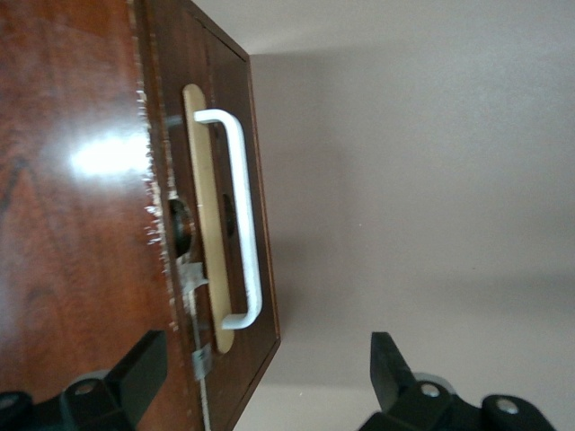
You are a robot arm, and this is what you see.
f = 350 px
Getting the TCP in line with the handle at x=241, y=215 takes 1.0 inches to the left and 2.2 inches up.
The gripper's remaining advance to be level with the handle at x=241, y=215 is 3.7 inches.
